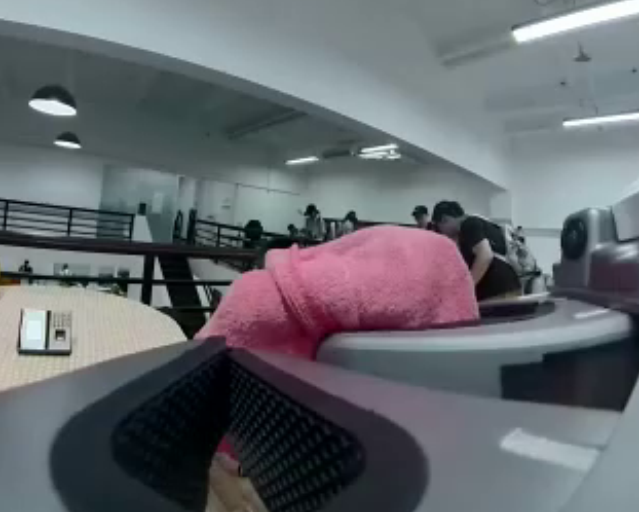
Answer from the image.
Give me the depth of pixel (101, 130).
approximately 539.9 centimeters
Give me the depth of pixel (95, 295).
approximately 127.8 centimeters
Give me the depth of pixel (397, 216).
approximately 728.7 centimeters
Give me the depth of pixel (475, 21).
approximately 329.1 centimeters
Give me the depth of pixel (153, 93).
approximately 506.5 centimeters
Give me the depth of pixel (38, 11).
approximately 93.0 centimeters
